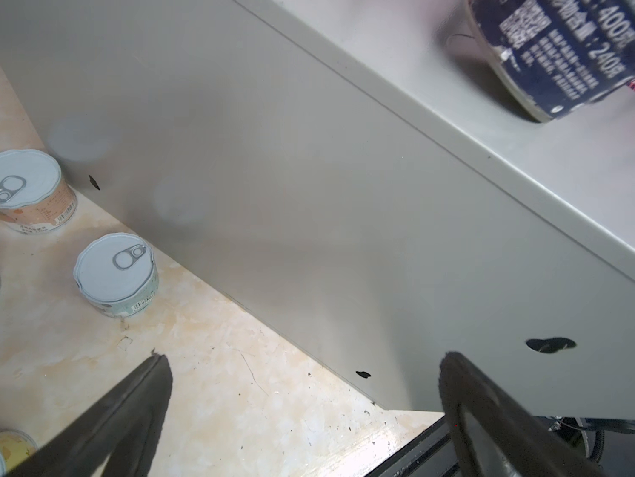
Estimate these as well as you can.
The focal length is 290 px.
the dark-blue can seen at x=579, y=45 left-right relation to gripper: Right
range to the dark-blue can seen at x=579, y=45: 104 millimetres
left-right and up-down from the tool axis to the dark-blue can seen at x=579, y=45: Right 102 millimetres and up 91 millimetres
